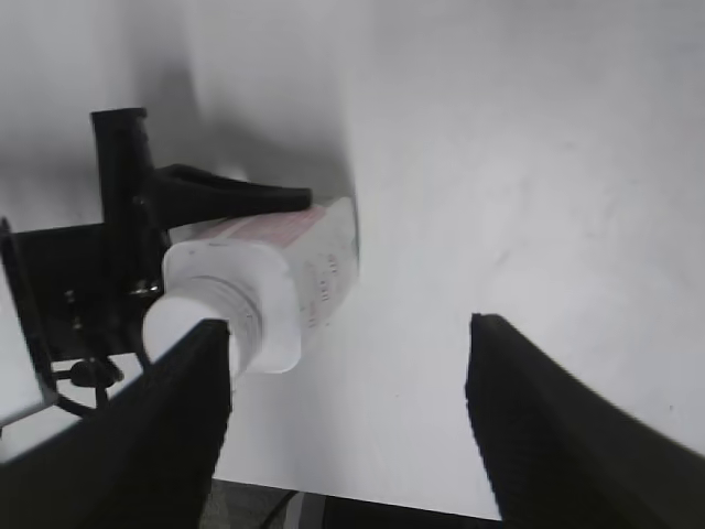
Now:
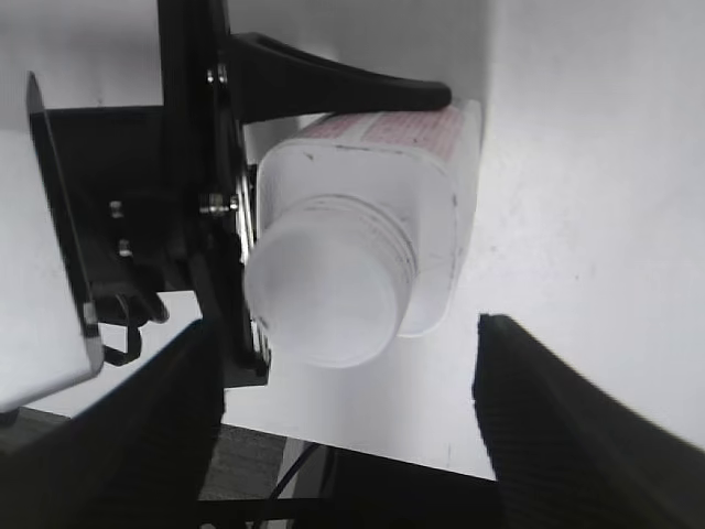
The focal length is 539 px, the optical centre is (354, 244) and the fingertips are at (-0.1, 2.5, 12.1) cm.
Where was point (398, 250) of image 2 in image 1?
[239, 311]
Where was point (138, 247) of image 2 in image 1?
[86, 321]
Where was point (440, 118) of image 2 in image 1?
[299, 216]
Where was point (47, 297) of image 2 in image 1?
[5, 357]
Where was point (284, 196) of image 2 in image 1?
[172, 280]
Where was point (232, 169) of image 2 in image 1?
[156, 262]
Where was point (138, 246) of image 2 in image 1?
[86, 320]
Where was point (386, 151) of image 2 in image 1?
[239, 245]
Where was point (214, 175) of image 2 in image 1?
[141, 267]
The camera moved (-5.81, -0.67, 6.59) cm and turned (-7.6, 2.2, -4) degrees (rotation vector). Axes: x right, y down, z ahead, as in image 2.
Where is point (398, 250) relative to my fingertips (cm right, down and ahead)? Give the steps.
In image 1: (239, 311)
Lens distortion: small
Corrected for the turn = (239, 311) rotated by (7.6, -2.2, 4) degrees = (216, 231)
Shift in x = 216 - 398 = -182 px
Pixels from centre = 216 - 354 = -138 px
Depth = (focal length * move right - pixels from centre * move ahead) / shift = (539 * (-5.81) - (-138) * 6.59) / (-182) = (-3131.59 - (-909.42)) / (-182) = -2222.17 / (-182) = 12.2 cm
Right of the camera = (x - centre x) * depth / focal length = (398 - 354) * 12.2 / 539 = 1.0 cm
Down from the camera = (y - centre y) * depth / focal length = (250 - 244) * 12.2 / 539 = 0.1 cm
From the fingertips = (right, down, depth) - fingertips = (1.0, 0.1, 12.2) - (-0.1, 2.5, 12.1) = (1.1, -2.4, 0.1) cm
Would the fingertips close on that exact spot? no
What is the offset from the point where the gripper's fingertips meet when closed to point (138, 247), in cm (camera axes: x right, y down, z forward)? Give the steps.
In image 1: (86, 321)
Lens distortion: small
Corrected for the turn = (86, 321) rotated by (7.6, -2.2, 4) degrees = (60, 230)
Shift in x = 60 - 138 = -78 px
Pixels from centre = 60 - 354 = -294 px
Depth = (focal length * move right - pixels from centre * move ahead) / shift = (539 * (-5.81) - (-294) * 6.59) / (-78) = (-3131.59 - (-1937.46)) / (-78) = -1194.13 / (-78) = 15.3 cm
Right of the camera = (x - centre x) * depth / focal length = (138 - 354) * 15.3 / 539 = -6.1 cm
Down from the camera = (y - centre y) * depth / focal length = (247 - 244) * 15.3 / 539 = 0.1 cm
From the fingertips = (right, down, depth) - fingertips = (-6.1, 0.1, 15.3) - (-0.1, 2.5, 12.1) = (-6.0, -2.4, 3.2) cm
Would the fingertips close on that exact spot? no
